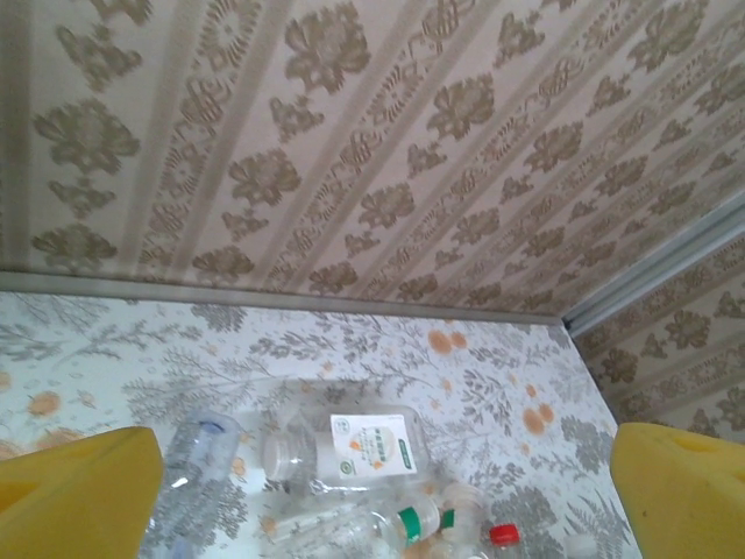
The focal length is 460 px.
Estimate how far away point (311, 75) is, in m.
0.351
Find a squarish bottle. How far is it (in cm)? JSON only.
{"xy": [361, 443], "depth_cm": 43.6}
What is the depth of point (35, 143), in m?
0.337
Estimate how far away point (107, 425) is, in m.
0.379
